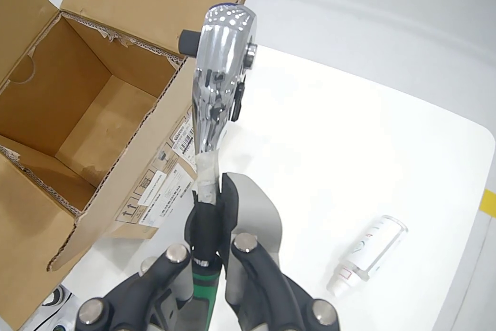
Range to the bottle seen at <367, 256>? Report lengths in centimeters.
30.7 cm
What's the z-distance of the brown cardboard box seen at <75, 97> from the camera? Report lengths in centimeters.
46.0 cm
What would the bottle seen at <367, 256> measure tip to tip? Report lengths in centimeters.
13.8 cm
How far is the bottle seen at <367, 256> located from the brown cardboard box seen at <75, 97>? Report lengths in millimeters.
583 mm
